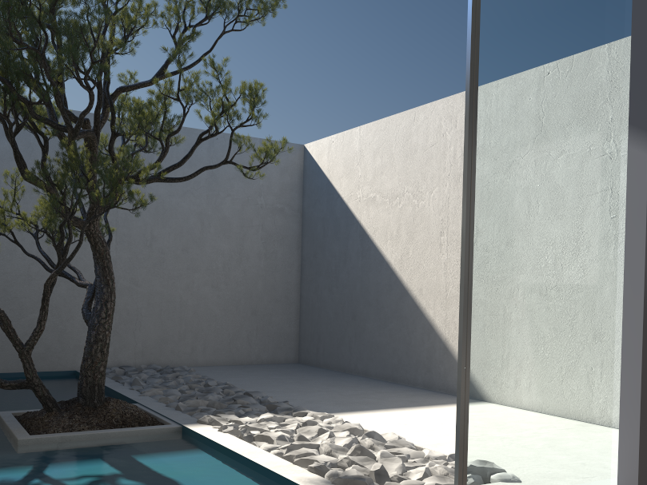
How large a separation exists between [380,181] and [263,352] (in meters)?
2.62

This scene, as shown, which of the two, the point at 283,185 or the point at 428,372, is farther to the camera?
the point at 283,185

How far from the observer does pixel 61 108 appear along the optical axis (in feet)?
12.7

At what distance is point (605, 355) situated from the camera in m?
2.97

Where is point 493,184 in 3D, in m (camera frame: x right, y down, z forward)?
(0.64, -0.22, 2.67)

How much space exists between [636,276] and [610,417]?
61 cm

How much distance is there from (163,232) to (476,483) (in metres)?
6.05

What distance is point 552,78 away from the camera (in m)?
2.85

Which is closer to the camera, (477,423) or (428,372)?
(477,423)

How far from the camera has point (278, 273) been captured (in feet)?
28.7

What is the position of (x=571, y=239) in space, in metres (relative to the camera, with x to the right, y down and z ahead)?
(1.01, -0.01, 2.88)

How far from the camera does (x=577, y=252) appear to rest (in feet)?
9.49

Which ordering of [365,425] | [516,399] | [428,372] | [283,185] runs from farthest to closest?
1. [283,185]
2. [428,372]
3. [365,425]
4. [516,399]

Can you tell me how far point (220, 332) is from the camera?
833cm

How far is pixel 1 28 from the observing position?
378cm

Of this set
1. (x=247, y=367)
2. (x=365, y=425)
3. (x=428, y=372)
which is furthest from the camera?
(x=247, y=367)

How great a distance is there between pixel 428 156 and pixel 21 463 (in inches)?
181

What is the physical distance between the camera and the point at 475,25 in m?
2.64

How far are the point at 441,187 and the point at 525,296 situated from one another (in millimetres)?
4042

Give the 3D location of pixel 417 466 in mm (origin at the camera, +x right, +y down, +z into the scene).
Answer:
(490, 1170, 3618)

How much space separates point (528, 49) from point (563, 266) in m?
0.86

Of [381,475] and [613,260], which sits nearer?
[613,260]

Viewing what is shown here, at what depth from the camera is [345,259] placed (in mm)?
8049
